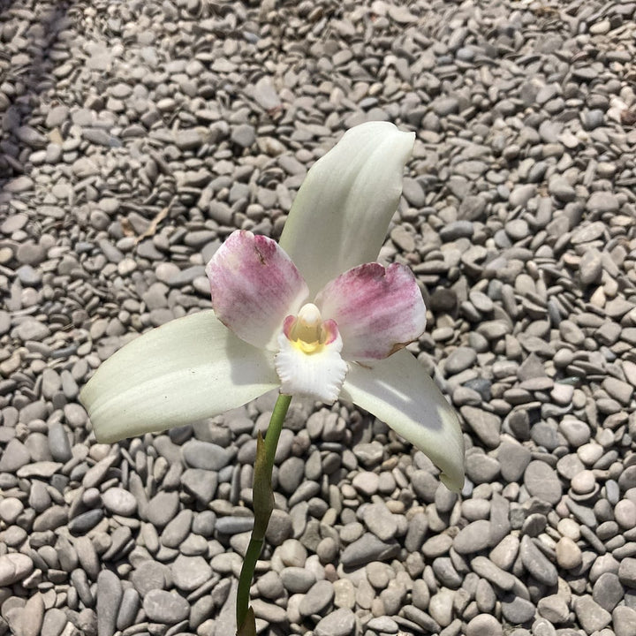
Please tell me the depth of the green stem near (x=260, y=504) as seen from the camera. (Unit: cm) Use a full sentence. The green stem near (x=260, y=504) is at a depth of 30 cm.
What's the depth of the pebble near (x=165, y=607) in this frame in cm? Use a full sentence. The estimated depth of the pebble near (x=165, y=607) from the camera is 37 cm.
Distance of the orchid flower near (x=298, y=318) relative to the white petal near (x=175, y=378) in cm? Use a full sentence. The white petal near (x=175, y=378) and the orchid flower near (x=298, y=318) are 4 cm apart.
